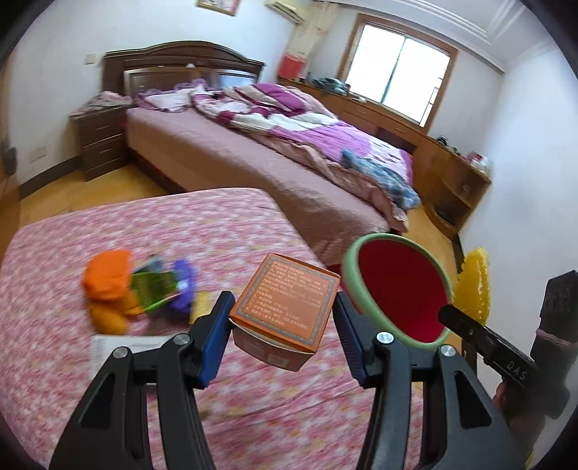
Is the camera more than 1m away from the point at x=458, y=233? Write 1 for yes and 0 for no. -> 1
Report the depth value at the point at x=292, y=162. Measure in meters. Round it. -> 0.91m.
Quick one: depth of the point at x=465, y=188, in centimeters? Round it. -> 182cm.
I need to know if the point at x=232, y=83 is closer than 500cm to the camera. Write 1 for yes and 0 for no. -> 1
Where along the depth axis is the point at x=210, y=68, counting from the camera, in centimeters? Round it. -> 176cm.
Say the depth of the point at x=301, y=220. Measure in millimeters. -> 798mm.
